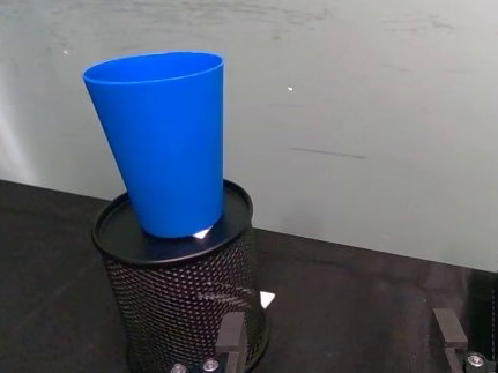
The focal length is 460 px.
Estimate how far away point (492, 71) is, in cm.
52.0
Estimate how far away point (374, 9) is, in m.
0.537
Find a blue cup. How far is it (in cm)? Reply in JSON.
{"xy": [158, 102], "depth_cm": 18.7}
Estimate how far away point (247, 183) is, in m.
0.732
